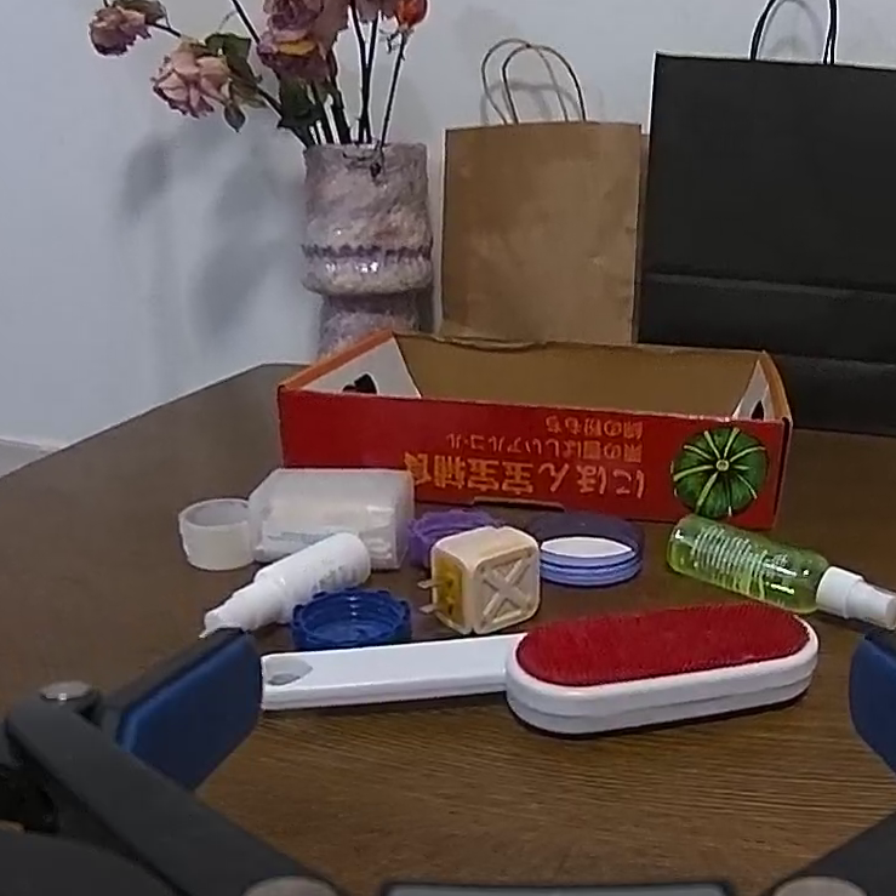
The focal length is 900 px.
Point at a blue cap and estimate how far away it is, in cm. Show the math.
Pixel: (352, 623)
Edges: (290, 622), (413, 614)
Apparent span = sqrt((413 - 290)^2 + (622 - 614)^2) = 123 px
Real span: about 5.5 cm
Depth = focal length * real span / apparent span = 900 * 5.5 / 123 = 40.2 cm
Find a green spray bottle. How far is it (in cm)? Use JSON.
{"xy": [770, 569], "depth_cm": 43.5}
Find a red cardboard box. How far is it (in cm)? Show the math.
Pixel: (509, 454)
Edges: (276, 403), (789, 443)
Apparent span = sqrt((789 - 276)^2 + (443 - 403)^2) = 515 px
Real span: about 32.4 cm
Depth = focal length * real span / apparent span = 900 * 32.4 / 515 = 56.6 cm
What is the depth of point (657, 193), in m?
0.770
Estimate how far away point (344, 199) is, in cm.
81.4
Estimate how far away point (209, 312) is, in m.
1.023
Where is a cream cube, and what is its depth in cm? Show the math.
Pixel: (485, 581)
Edges: (428, 582), (540, 579)
Apparent span = sqrt((540 - 428)^2 + (582 - 579)^2) = 112 px
Real span: about 5.2 cm
Depth = focal length * real span / apparent span = 900 * 5.2 / 112 = 41.8 cm
